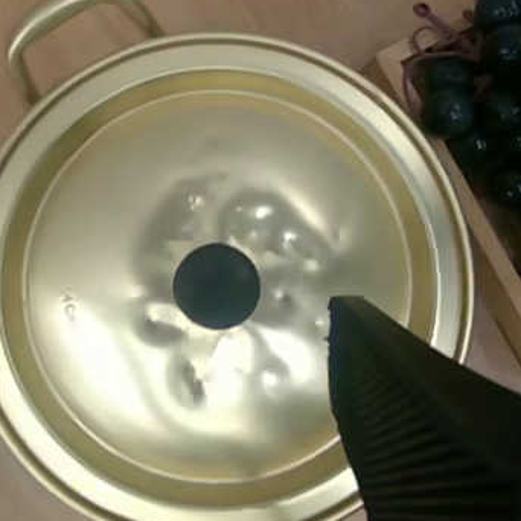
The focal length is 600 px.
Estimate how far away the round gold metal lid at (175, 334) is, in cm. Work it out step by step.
Real size ≈ 17.2 cm
Edge pixels: (61, 497), (356, 77)
Size in the image = √((356 − 61)² + (497 − 77)²) = 513 px
Distance from the camera = focal length × real size / size in the image = 600 × 17.2 / 513 = 20.1 cm
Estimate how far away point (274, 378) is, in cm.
19.7
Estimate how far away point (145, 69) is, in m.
0.21
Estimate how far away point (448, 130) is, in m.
0.24
